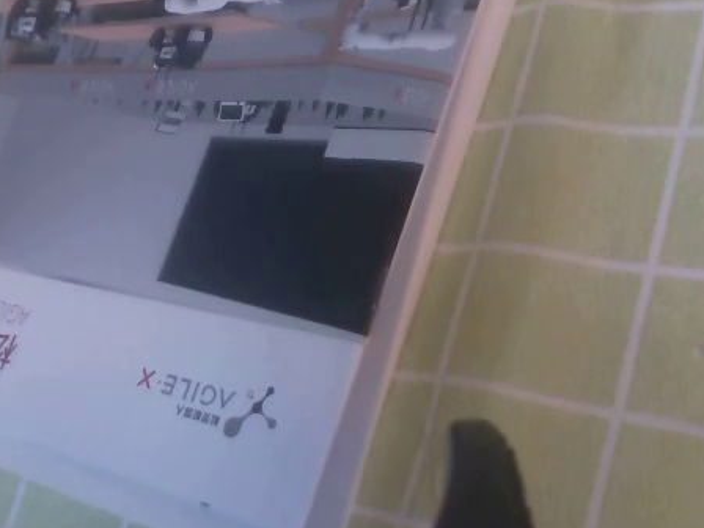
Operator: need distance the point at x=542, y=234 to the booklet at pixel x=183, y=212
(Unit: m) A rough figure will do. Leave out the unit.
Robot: 0.11
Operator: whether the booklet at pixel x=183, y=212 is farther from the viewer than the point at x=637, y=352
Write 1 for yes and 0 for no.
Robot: 1
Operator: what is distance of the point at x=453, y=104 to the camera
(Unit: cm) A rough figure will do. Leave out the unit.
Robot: 27
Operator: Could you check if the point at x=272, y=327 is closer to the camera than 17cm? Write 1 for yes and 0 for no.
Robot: 0
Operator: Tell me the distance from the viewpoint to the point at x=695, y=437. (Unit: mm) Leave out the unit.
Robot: 231
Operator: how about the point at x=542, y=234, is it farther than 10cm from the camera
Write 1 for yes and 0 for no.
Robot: 1
